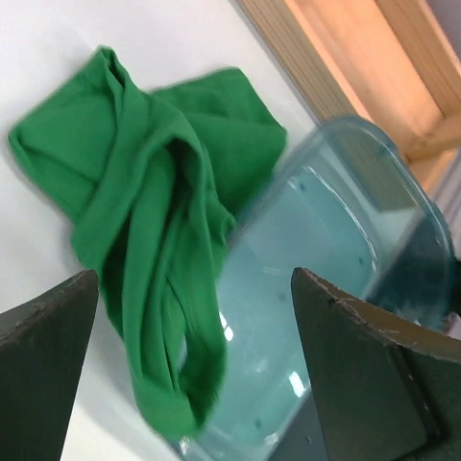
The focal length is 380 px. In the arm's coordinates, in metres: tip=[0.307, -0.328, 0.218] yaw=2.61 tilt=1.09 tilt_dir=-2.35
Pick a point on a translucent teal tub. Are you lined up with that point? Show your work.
Translucent teal tub: pixel (343, 211)
Where the gripper would land if it went straight down: (106, 285)
Error right in the image ≈ 0.301 m
Error up in the image ≈ 0.094 m
Image right, in the arm's axes = (cos(yaw), sin(yaw)) = (cos(2.61), sin(2.61)) = (-0.862, 0.507)
Image up, in the arm's axes = (-sin(yaw), cos(yaw)) = (-0.507, -0.862)
Move = error right · image right + error up · image up = 0.301 · (-0.862, 0.507) + 0.094 · (-0.507, -0.862) = (-0.307, 0.072) m
New position = tip + move = (0.307, -0.328) + (-0.307, 0.072) = (0.000, -0.256) m
Length of the move = √((-0.307)² + 0.072²) = 0.315 m
Lined up (within 0.02 m)? 0.315 ≥ 0.02, so no
